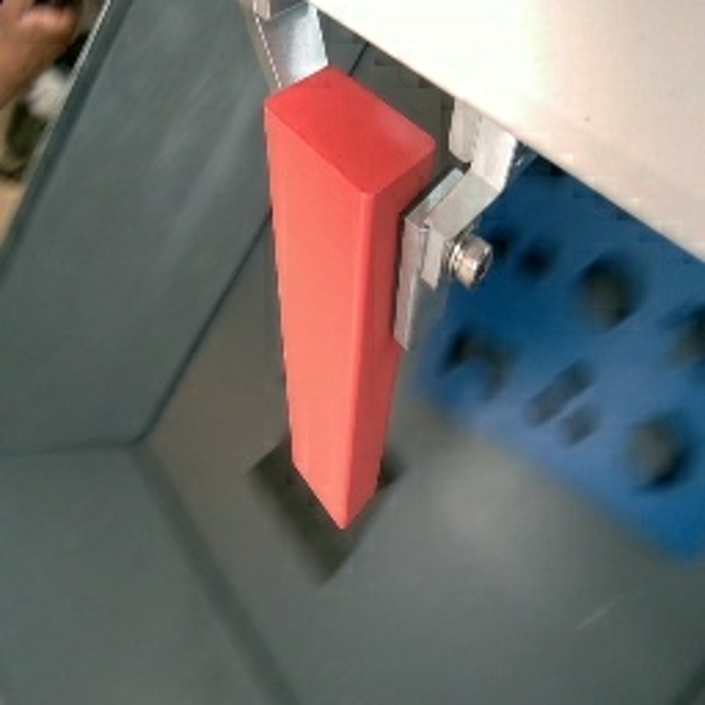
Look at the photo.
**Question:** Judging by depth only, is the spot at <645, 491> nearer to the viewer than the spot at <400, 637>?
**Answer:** yes

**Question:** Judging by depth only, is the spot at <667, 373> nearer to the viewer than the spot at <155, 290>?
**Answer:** yes

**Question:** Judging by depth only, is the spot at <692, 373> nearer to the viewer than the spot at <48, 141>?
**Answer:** yes

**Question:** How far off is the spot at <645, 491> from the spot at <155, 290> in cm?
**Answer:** The distance is about 50.9 cm.

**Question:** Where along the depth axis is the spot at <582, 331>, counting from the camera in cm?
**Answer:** The spot at <582, 331> sits about 33.9 cm away.

